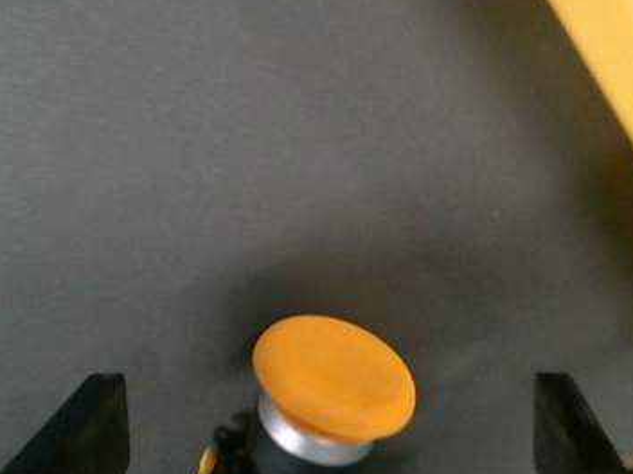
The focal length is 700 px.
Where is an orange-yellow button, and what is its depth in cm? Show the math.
Position in the image: (331, 376)
Edges: (258, 341), (411, 417)
Size in pixels = √((411 − 258)² + (417 − 341)²) = 171 px
Real size ≈ 3.9 cm
Distance from the camera = focal length × real size ÷ size in pixels = 700 × 3.9 ÷ 171 = 16.0 cm
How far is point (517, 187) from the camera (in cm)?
17.3
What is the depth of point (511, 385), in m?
0.186
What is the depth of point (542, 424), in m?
0.141
